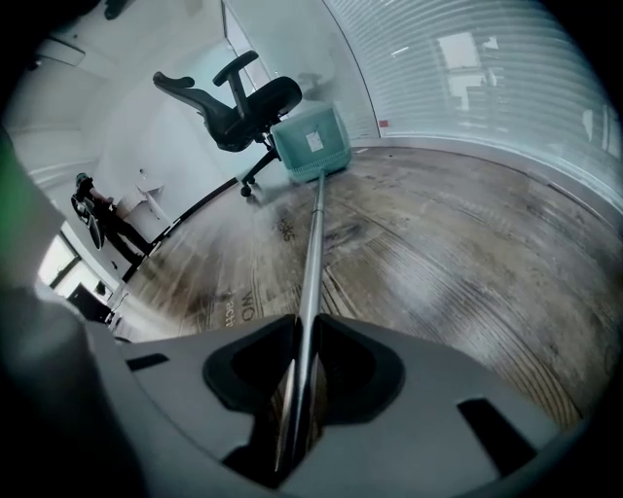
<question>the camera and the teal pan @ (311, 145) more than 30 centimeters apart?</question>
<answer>Yep</answer>
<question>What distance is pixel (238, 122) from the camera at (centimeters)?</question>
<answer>58.1 centimeters</answer>
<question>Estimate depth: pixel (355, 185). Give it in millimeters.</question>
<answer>340 millimeters</answer>
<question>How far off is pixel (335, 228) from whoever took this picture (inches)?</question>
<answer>9.7 inches</answer>
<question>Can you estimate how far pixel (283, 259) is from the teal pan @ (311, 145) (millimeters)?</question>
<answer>430 millimeters</answer>
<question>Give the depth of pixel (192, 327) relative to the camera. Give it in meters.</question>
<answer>0.200 meters</answer>
